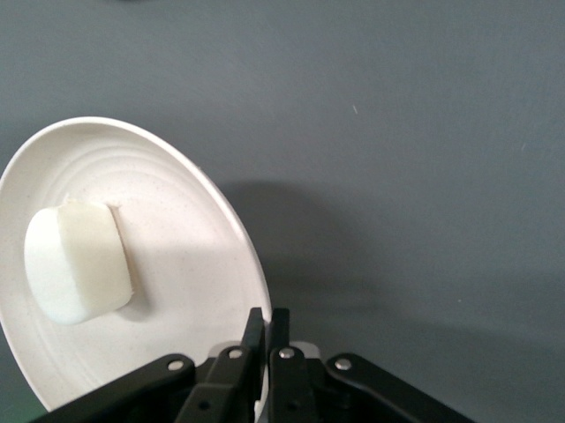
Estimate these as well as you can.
Q: Pick the farther one: the surface at <108, 88> or the plate at <195, 256>.
A: surface at <108, 88>
Q: Pick the farther one: the bun at <76, 262> or the surface at <541, 248>.
A: surface at <541, 248>
Q: Pick the farther one: the surface at <30, 235> or the surface at <499, 176>.
A: surface at <499, 176>
Q: Pick the farther one: the surface at <338, 112> or the surface at <41, 122>.
A: surface at <41, 122>
